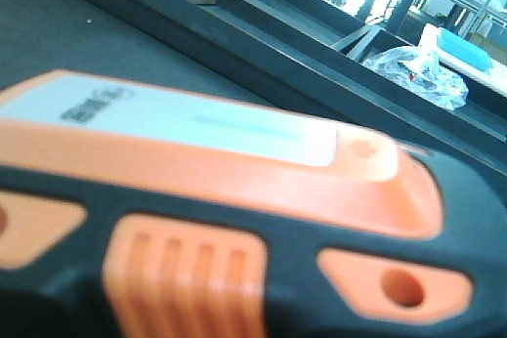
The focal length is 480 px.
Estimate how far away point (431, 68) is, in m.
1.428
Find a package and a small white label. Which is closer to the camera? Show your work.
Package: at (411, 65), depth ≈ 139.2 cm
Small white label: at (81, 102), depth ≈ 9.0 cm
Compare the depths: 9.0 < 139.2
Answer: small white label
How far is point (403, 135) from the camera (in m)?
0.735
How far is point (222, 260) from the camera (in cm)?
6.9
